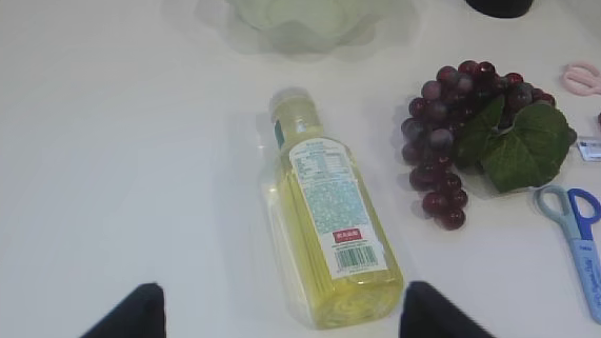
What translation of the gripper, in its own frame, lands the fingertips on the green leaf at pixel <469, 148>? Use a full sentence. The fingertips will meet the green leaf at pixel <469, 148> after a gripper-frame move of 16.0 cm to the right, 5.7 cm down and 31.5 cm forward.
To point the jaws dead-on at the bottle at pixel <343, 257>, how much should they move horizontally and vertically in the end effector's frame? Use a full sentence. In the tool frame, pointing the fingers straight at the bottle at pixel <343, 257> calls for a shift of 4.2 cm to the right and 9.1 cm down.
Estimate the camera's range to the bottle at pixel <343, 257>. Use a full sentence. The bottle at pixel <343, 257> lies at roughly 33.1 cm from the camera.
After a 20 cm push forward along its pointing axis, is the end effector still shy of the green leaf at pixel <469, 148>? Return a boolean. True
